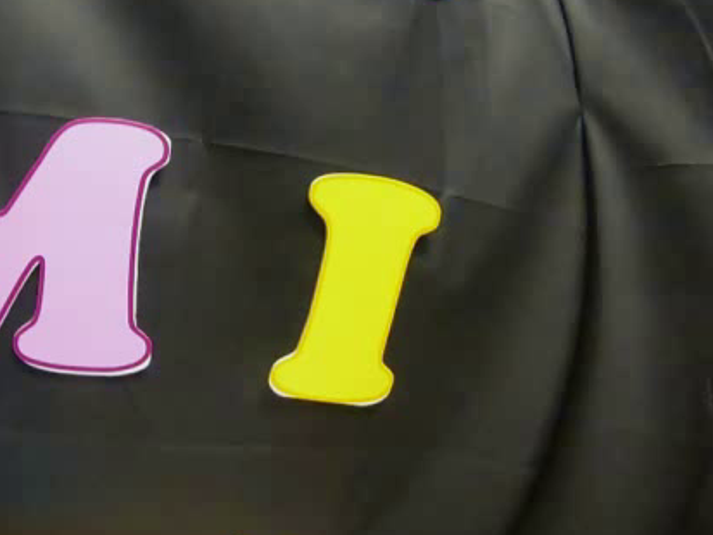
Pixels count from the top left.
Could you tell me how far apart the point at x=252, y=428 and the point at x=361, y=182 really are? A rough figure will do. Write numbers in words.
thirty-five centimetres
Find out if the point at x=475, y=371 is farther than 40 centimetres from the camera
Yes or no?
yes
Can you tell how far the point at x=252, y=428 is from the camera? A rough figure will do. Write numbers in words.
sixty-one centimetres
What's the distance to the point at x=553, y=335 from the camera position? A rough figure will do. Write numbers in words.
eighty-two centimetres
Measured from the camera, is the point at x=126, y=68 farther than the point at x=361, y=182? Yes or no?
no
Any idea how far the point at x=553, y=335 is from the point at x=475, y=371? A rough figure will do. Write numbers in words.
seventeen centimetres
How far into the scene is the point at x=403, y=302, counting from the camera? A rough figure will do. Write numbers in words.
sixty-nine centimetres
